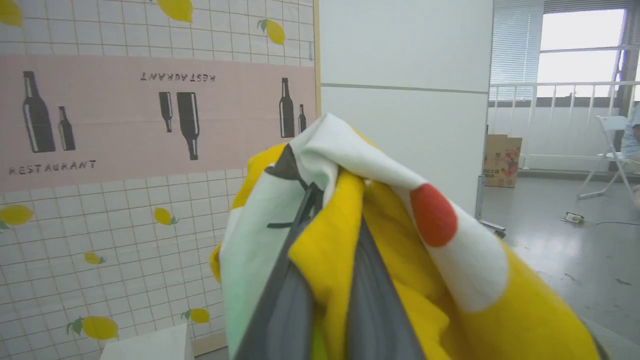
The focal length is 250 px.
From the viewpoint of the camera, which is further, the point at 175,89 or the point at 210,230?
the point at 210,230

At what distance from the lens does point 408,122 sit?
115.2cm

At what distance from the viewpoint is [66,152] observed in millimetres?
550

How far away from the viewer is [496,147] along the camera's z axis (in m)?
2.54

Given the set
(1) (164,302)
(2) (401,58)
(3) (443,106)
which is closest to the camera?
(1) (164,302)

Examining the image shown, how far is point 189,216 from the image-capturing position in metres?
0.70

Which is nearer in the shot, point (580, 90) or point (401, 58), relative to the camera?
point (401, 58)

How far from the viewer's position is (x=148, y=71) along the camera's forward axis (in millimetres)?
593

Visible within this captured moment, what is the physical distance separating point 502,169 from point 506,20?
5.950 feet

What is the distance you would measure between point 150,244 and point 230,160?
1.049 ft

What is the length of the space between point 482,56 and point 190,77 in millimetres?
1400

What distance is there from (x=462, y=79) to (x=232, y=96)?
1.15 m

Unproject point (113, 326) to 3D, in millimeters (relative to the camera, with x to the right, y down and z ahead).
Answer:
(-587, 443, 661)

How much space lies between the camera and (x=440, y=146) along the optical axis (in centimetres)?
128.0

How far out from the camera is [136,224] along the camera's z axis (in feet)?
2.11

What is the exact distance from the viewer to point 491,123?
3.15m

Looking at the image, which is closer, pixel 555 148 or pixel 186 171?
pixel 186 171

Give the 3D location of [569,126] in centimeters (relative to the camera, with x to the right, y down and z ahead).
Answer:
(291.0, -52.4, 272.1)

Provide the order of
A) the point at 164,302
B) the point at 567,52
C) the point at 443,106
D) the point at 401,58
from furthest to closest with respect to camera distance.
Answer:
the point at 567,52 > the point at 443,106 > the point at 401,58 > the point at 164,302

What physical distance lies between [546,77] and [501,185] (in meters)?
1.45

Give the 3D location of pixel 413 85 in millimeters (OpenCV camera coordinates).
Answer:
(423, -387, 1100)

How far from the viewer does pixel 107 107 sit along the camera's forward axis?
1.869 feet

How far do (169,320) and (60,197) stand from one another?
0.46 metres
